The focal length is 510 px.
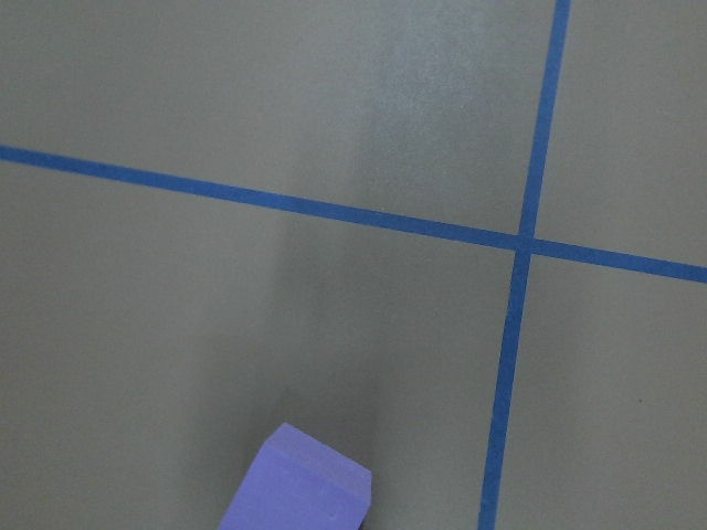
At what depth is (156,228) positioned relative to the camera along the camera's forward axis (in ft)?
1.093

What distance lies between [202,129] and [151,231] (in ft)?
0.249

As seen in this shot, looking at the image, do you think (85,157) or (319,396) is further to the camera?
(85,157)

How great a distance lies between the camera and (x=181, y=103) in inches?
13.59

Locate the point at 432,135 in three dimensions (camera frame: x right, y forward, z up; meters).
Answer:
(0.052, 0.335, 0.084)

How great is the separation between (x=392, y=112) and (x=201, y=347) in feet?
0.646

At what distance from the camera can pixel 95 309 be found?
0.327 metres

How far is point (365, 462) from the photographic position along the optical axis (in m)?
0.308

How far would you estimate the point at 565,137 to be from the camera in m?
0.332

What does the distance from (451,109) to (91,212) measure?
0.812 ft

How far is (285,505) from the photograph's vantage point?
248mm

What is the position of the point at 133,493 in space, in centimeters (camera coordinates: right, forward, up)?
(-13.5, 31.0, -14.1)

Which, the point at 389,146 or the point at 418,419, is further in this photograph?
the point at 389,146

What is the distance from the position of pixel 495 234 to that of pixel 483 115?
0.080m

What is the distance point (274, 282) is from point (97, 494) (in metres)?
0.168

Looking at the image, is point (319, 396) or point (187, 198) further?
point (187, 198)

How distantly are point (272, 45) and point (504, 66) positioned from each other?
6.20 inches

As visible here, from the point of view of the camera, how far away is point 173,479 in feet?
1.019

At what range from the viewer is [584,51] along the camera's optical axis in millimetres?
340

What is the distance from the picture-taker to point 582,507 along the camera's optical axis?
0.300m

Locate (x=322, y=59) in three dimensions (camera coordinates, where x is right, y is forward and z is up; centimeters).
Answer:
(-2.2, 34.6, 13.9)
